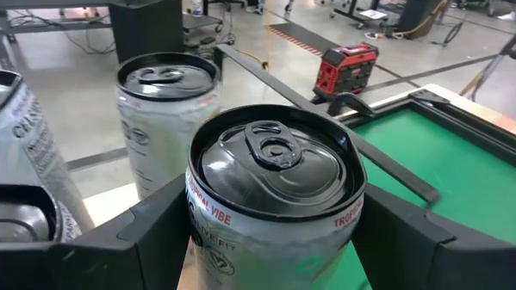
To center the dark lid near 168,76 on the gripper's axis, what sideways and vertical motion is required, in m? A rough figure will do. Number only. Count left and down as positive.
0.05, -0.04
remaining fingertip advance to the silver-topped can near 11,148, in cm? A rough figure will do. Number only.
1
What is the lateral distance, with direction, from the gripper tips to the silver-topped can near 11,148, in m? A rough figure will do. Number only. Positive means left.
0.11
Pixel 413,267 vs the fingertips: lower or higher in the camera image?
lower
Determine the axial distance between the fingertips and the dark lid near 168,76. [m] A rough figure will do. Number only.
0.05
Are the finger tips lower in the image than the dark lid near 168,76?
yes
